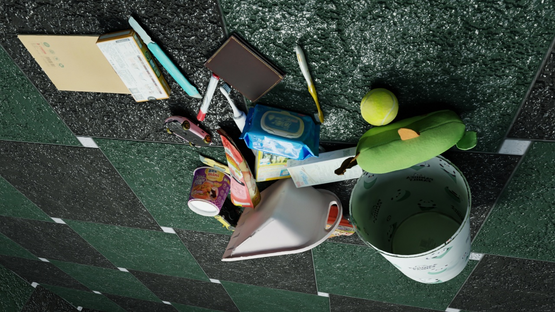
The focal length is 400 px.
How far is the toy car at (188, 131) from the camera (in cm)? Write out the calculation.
Edge pixels: (165, 119), (210, 143)
Actual size ~ 11.5 cm
Size in the image = sqrt((210 - 165)**2 + (143 - 119)**2) = 51 px
Distance from the camera = focal length * actual size / size in the image = 400 * 11.5 / 51 = 90.2 cm
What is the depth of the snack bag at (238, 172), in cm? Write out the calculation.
Edge pixels: (221, 128), (247, 207)
Actual size ~ 19.3 cm
Size in the image = sqrt((247 - 221)**2 + (207 - 128)**2) = 83 px
Distance from the camera = focal length * actual size / size in the image = 400 * 19.3 / 83 = 93.0 cm
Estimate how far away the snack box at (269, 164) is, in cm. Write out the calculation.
Edge pixels: (255, 173), (289, 174)
Actual size ~ 7.7 cm
Size in the image = sqrt((289 - 255)**2 + (174 - 173)**2) = 34 px
Distance from the camera = focal length * actual size / size in the image = 400 * 7.7 / 34 = 90.6 cm
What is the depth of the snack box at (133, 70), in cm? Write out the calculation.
Edge pixels: (112, 32), (159, 99)
Actual size ~ 15.7 cm
Size in the image = sqrt((159 - 112)**2 + (99 - 32)**2) = 82 px
Distance from the camera = focal length * actual size / size in the image = 400 * 15.7 / 82 = 76.6 cm
